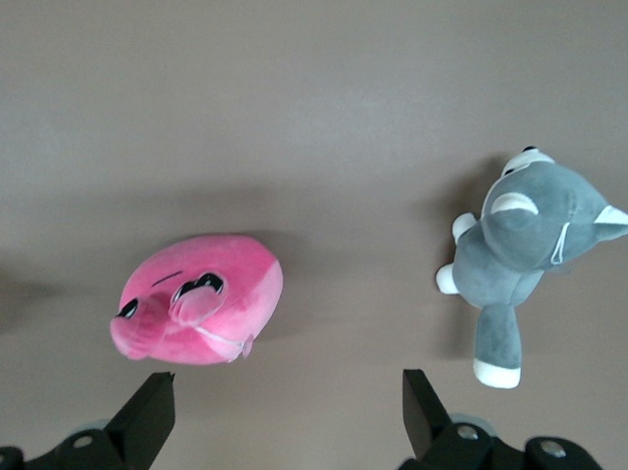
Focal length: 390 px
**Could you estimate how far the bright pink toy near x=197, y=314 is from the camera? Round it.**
The bright pink toy near x=197, y=314 sits about 33 centimetres away.

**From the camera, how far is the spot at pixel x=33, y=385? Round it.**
Approximately 55 centimetres.

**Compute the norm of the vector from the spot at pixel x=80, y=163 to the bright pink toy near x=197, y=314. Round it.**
That's roughly 29 centimetres.

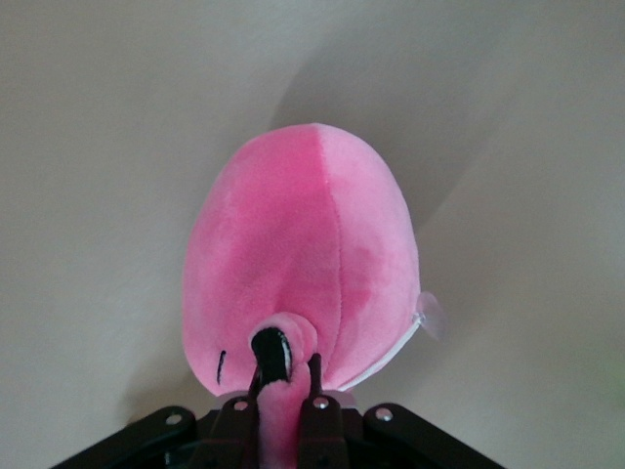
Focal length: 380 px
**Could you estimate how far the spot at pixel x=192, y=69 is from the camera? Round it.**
The spot at pixel x=192, y=69 sits about 28 centimetres away.

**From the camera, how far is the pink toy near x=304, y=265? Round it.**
Approximately 17 centimetres.

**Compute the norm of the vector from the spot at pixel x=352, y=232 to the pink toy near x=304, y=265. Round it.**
That's roughly 3 centimetres.

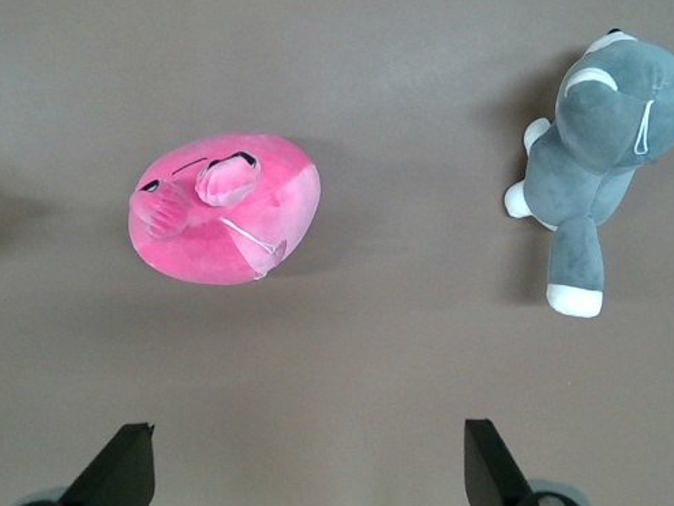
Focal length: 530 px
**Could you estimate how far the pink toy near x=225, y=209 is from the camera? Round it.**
The pink toy near x=225, y=209 sits about 45 centimetres away.

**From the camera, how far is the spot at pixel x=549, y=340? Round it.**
Approximately 64 centimetres.

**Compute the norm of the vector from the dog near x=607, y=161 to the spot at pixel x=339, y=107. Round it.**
That's roughly 28 centimetres.

